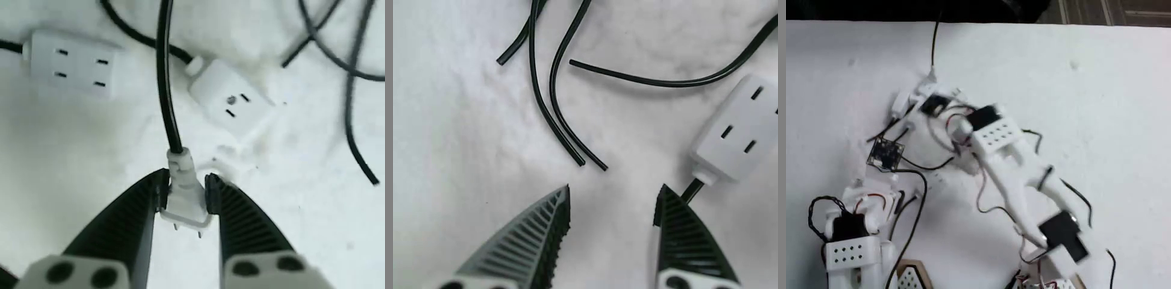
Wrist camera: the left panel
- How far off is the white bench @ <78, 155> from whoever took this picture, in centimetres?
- ~18.3 cm.
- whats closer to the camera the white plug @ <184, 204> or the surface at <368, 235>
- The white plug @ <184, 204>.
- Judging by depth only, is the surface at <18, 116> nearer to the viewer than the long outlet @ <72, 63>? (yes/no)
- No.
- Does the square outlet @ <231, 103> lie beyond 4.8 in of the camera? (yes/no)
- Yes.
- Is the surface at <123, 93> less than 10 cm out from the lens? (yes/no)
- No.
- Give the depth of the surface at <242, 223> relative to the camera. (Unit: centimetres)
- ~9.8 cm.
